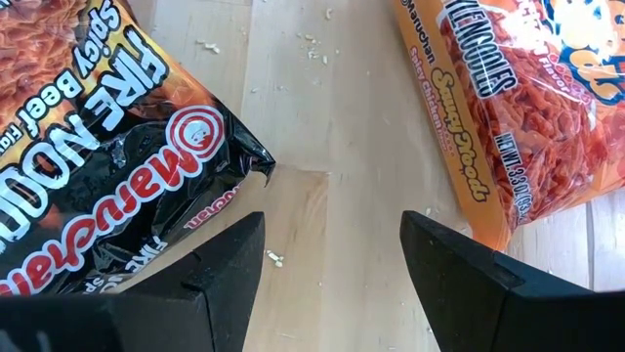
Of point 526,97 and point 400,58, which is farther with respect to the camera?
point 400,58

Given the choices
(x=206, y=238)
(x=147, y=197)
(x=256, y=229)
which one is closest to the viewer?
(x=256, y=229)

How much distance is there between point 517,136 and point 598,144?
0.115ft

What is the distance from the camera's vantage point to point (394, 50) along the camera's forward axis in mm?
163

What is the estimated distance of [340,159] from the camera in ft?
0.50

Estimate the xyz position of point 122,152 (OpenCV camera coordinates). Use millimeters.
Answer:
(-68, -8, 116)

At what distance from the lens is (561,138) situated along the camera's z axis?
0.12 meters

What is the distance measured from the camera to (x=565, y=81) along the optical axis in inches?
4.86

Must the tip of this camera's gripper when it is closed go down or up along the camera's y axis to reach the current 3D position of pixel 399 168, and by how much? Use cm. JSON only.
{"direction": "up", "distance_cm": 2.2}

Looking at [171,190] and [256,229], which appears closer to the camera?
[256,229]

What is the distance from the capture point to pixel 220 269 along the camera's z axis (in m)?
0.07

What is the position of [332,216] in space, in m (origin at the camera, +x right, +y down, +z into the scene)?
(0.010, 0.019, 0.149)

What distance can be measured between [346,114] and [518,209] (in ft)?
0.27

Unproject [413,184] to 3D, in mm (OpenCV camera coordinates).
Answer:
(50, 4, 155)

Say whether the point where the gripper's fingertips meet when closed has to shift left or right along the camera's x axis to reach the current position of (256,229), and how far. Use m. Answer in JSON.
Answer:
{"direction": "left", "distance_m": 0.026}

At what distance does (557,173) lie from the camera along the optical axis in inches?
4.87

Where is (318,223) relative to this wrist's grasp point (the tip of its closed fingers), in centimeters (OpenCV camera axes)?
(-0.7, 0.4, 3.9)

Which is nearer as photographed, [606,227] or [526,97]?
[526,97]

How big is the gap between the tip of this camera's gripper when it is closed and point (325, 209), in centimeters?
4.1

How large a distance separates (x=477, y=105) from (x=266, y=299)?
0.12 meters

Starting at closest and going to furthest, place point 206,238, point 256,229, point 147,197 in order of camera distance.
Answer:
1. point 256,229
2. point 147,197
3. point 206,238

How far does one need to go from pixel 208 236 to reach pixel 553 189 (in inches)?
5.70

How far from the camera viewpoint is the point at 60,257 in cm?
11.0

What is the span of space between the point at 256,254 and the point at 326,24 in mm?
122

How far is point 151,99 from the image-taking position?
119 millimetres

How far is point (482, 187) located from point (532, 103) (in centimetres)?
3.7

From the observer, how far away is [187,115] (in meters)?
0.12
